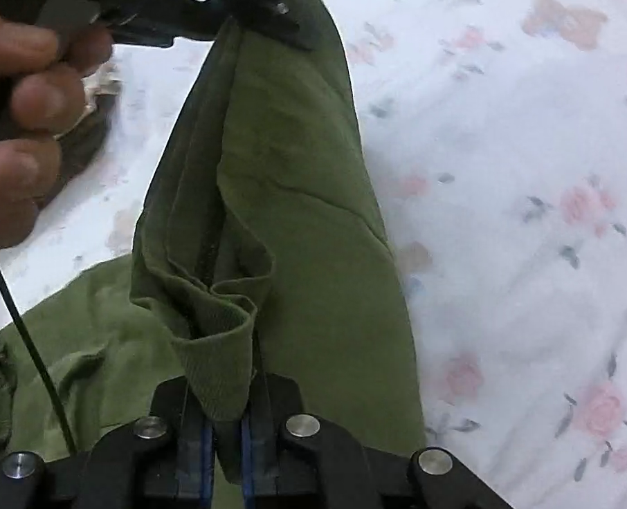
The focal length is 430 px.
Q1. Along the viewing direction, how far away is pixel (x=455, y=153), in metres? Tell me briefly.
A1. The camera is separated from pixel (x=455, y=153) by 0.224 m.

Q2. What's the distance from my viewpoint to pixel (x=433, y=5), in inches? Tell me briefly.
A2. Pixel (x=433, y=5) has a depth from the camera of 10.8 in.

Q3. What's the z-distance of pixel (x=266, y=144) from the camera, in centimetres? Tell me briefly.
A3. From the viewpoint of this photo, pixel (x=266, y=144) is 13.8 cm away.

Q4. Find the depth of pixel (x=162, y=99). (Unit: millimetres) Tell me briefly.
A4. The camera is separated from pixel (x=162, y=99) by 428 mm.

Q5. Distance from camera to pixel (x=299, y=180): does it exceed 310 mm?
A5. no

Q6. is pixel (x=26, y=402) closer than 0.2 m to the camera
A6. no

